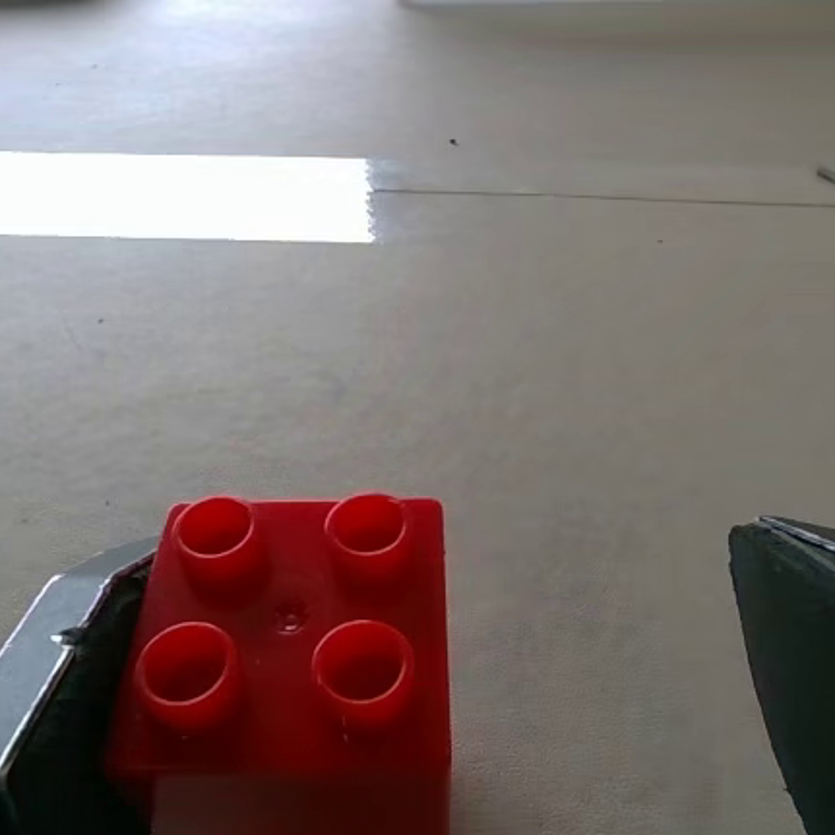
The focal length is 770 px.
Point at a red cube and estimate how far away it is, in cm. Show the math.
Location: (279, 741)
Edges: (121, 691), (448, 691)
Span in the image = 448 - 121 = 327 px
Physical span ≈ 3.2 cm
Depth = focal length * physical span / span in the image = 770 * 3.2 / 327 = 7.5 cm
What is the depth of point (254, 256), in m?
0.205
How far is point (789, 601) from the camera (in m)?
0.085
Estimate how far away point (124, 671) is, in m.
0.077
